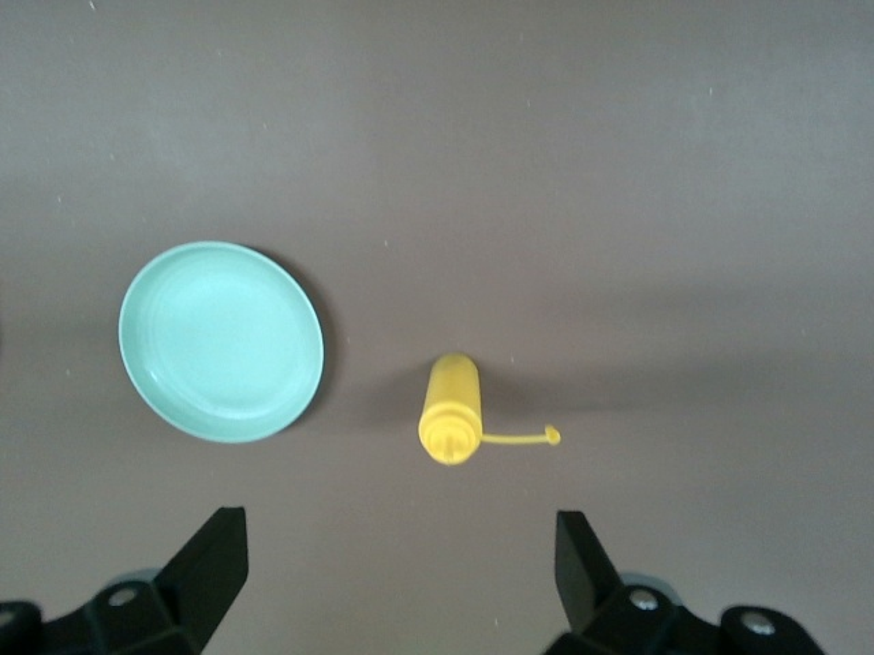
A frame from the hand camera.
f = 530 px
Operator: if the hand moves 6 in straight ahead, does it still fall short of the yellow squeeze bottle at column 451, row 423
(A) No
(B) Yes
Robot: (B)
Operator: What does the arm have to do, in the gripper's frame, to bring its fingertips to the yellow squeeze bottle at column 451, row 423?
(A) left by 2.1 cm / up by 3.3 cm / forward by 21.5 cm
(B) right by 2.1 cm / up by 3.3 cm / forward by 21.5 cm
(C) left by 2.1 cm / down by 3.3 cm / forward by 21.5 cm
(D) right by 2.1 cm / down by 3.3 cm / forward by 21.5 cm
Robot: (D)
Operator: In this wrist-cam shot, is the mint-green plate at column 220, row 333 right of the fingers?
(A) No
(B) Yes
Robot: (A)
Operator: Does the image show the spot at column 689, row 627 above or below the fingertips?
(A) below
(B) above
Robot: (A)
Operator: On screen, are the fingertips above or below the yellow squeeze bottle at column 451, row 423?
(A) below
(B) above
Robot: (A)
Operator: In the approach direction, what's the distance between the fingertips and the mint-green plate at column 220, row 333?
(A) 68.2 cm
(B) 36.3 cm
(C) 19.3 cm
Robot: (B)
